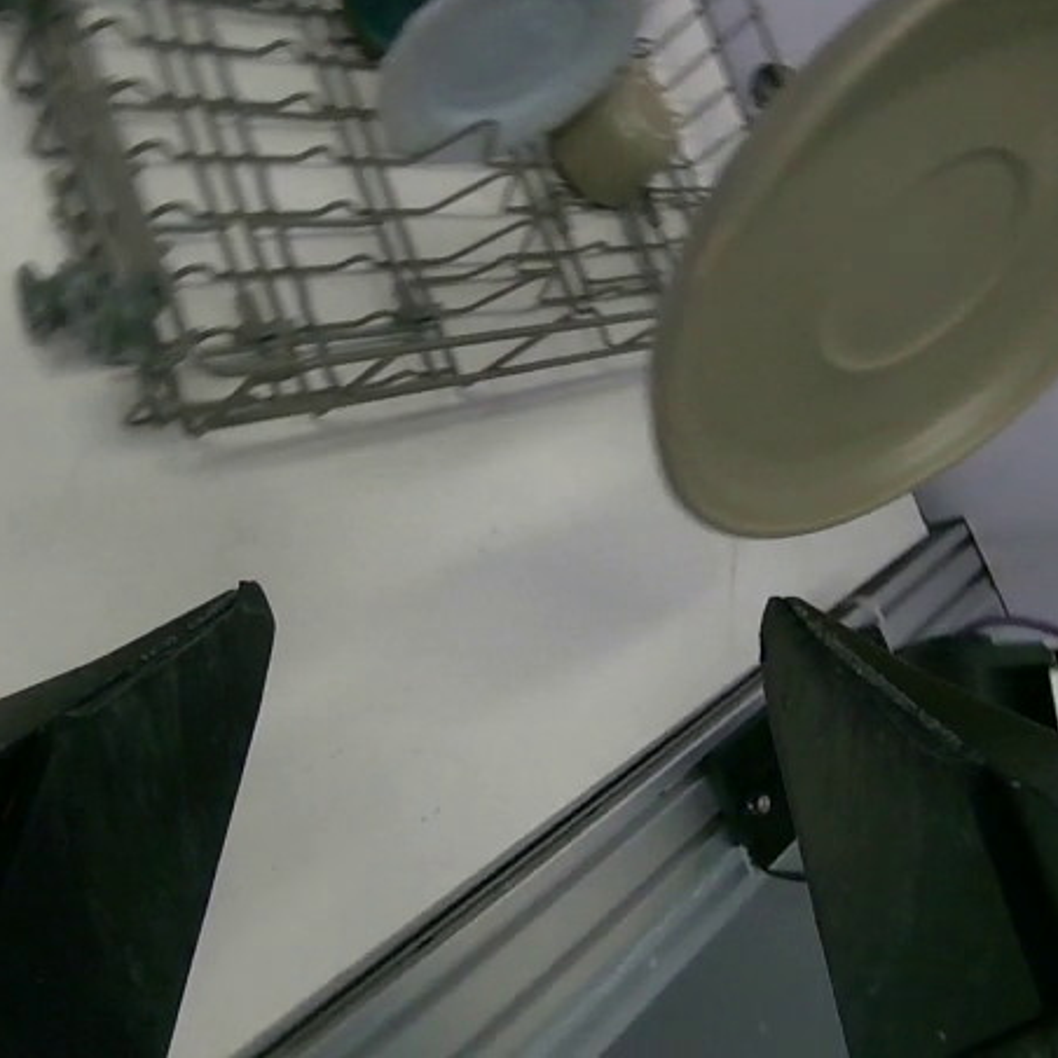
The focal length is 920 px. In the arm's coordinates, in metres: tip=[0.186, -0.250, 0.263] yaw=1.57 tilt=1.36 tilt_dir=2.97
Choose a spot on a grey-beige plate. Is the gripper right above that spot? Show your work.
Grey-beige plate: at (930, 225)
Going straight down, the gripper lands at: (103, 763)
Gap right in the picture ≈ 0.070 m
Gap up in the picture ≈ 0.087 m
Picture right, in the arm's axes = (cos(yaw), sin(yaw)) = (cos(1.57), sin(1.57)) = (0.001, 1.000)
Picture up, in the arm's axes = (-sin(yaw), cos(yaw)) = (-1.000, 0.001)
Move = gap right * picture right + gap up * picture up = 0.070 * (0.001, 1.000) + 0.087 * (-1.000, 0.001) = (-0.087, 0.070) m
Target = tip + move = (0.186, -0.250) + (-0.087, 0.070) = (0.099, -0.180) m
Distance to move = sqrt((-0.087)^2 + 0.070^2) = 0.112 m
Lined up (within 0.02 m)? 0.112 >= 0.02, so no
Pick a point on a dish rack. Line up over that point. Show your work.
Dish rack: at (275, 268)
Going straight down, the gripper lands at: (103, 763)
Gap right in the picture ≈ 0.027 m
Gap up in the picture ≈ 0.225 m
Picture right, in the arm's axes = (cos(yaw), sin(yaw)) = (cos(1.57), sin(1.57)) = (0.001, 1.000)
Picture up, in the arm's axes = (-sin(yaw), cos(yaw)) = (-1.000, 0.001)
Move = gap right * picture right + gap up * picture up = 0.027 * (0.001, 1.000) + 0.225 * (-1.000, 0.001) = (-0.225, 0.027) m
Target = tip + move = (0.186, -0.250) + (-0.225, 0.027) = (-0.039, -0.223) m
Distance to move = sqrt((-0.225)^2 + 0.027^2) = 0.227 m
Already lined up (within 0.02 m)? 0.227 >= 0.02, so no
